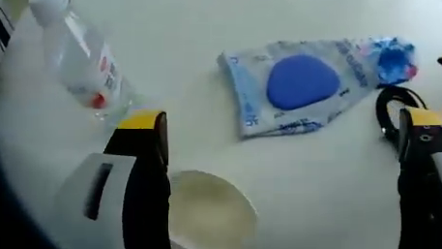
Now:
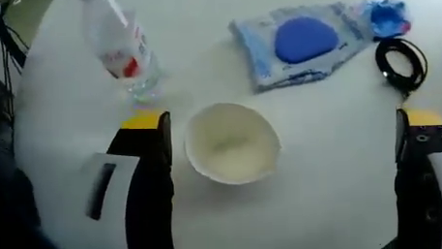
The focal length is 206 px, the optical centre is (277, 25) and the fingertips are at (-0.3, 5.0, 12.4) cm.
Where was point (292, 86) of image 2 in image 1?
[282, 137]
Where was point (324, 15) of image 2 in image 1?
[327, 53]
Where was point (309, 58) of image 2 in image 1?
[305, 105]
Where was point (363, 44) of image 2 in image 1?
[365, 91]
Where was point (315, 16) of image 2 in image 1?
[317, 55]
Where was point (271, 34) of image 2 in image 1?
[265, 71]
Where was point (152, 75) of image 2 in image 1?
[123, 105]
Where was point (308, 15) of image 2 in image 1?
[309, 53]
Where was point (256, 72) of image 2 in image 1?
[242, 117]
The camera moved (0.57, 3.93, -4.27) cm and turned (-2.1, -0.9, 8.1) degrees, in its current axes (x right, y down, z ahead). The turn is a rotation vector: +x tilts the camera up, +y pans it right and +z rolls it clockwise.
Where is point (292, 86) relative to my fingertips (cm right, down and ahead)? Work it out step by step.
Same point in image 1: (282, 137)
Lens distortion: too large to triangulate
Estimated depth ~ 26.5 cm
Right of the camera ~ 2.0 cm
Down from the camera ~ 8.1 cm
From the fingertips = (right, down, depth) - fingertips = (2.0, 8.1, 26.5) - (-0.3, 5.0, 12.4) = (2.3, 3.1, 14.1) cm
Would closing now pinch that exact spot? no
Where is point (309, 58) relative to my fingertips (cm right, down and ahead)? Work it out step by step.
Same point in image 1: (305, 105)
Lens distortion: too large to triangulate
Estimated depth ~ 29.6 cm
Right of the camera ~ 4.8 cm
Down from the camera ~ 4.8 cm
From the fingertips = (right, down, depth) - fingertips = (4.8, 4.8, 29.6) - (-0.3, 5.0, 12.4) = (5.1, -0.2, 17.2) cm
Would closing now pinch that exact spot? no
